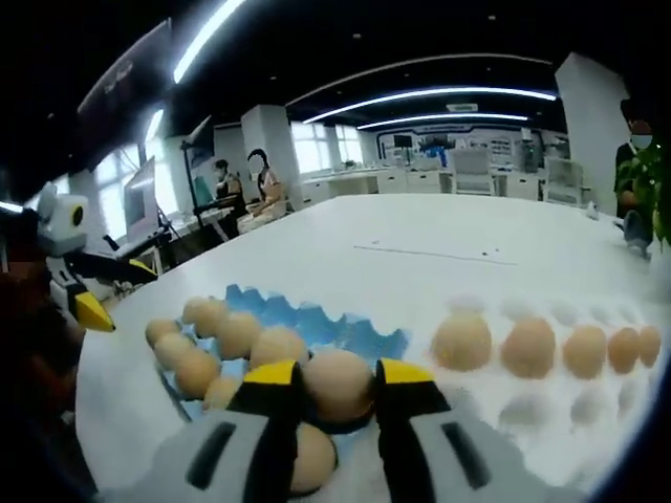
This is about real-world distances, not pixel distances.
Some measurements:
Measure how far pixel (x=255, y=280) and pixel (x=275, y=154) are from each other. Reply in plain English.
Roughly 4.183 meters in a straight line.
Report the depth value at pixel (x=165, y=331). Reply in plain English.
That's 0.161 meters.
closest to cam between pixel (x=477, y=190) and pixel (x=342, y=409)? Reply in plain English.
Pixel (x=342, y=409), by the look of it.
